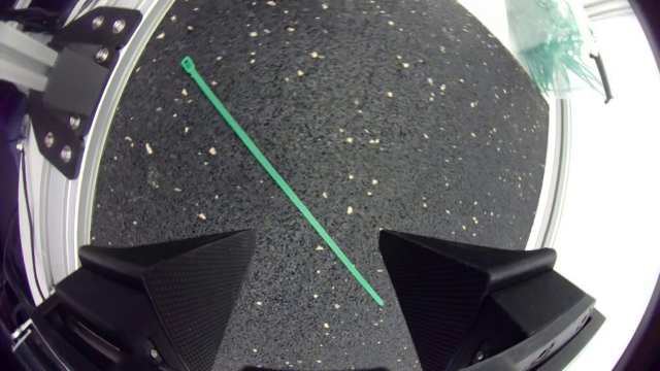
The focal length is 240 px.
The depth of the mat seen at column 433, row 133 is 21 centimetres.
The camera sees the surface at column 512, row 208 at a depth of 25 centimetres.
The mat seen at column 433, row 133 lies at a distance from the surface at column 444, row 199 of about 7 centimetres.
